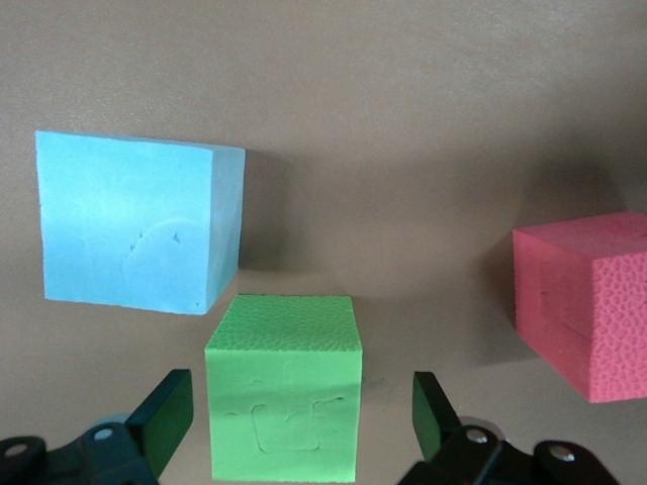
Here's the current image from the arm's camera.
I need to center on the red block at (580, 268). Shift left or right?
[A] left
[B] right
[B]
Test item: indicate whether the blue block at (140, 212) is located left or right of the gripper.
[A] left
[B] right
[A]
